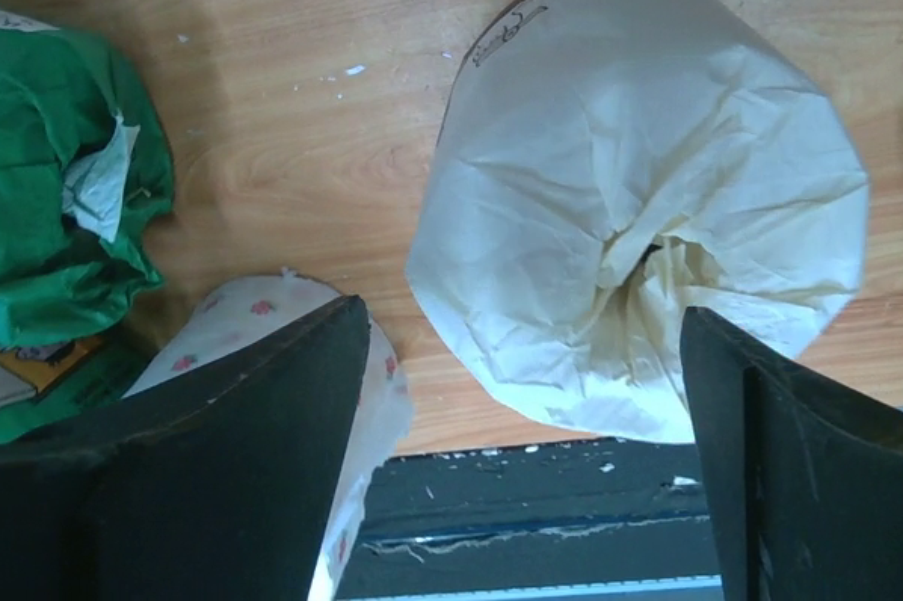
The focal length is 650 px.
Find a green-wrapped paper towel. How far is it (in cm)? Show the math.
Pixel: (40, 147)
Opposite edges: (43, 24), (43, 343)
Apparent size = 343 - 24 = 319 px
Physical size: about 10.9 cm
Depth = focal length * physical size / apparent size = 650 * 10.9 / 319 = 22.2 cm
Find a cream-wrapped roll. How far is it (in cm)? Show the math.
Pixel: (645, 192)
Opposite edges: (480, 380), (770, 48)
Apparent size = sqrt((770 - 480)^2 + (380 - 48)^2) = 441 px
Physical size: about 10.6 cm
Depth = focal length * physical size / apparent size = 650 * 10.6 / 441 = 15.6 cm
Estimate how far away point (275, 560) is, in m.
0.101
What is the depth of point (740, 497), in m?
0.101
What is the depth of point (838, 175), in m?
0.151
